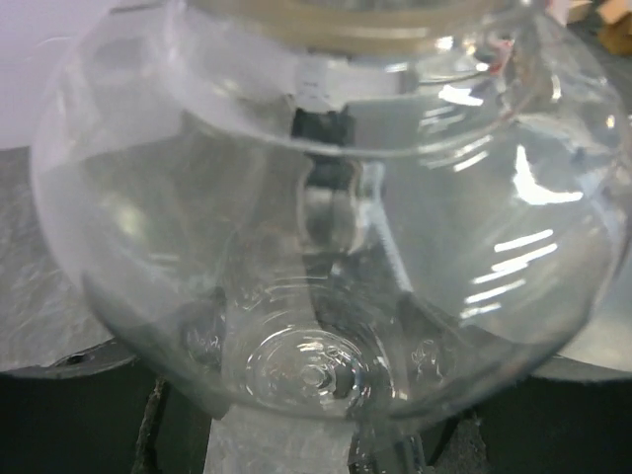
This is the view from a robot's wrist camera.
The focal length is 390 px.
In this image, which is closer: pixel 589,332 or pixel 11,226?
Pixel 589,332.

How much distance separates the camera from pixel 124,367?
70mm.

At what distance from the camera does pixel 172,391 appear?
83mm.

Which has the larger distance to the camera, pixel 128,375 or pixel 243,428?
Pixel 243,428.

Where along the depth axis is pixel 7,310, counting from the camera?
509mm.

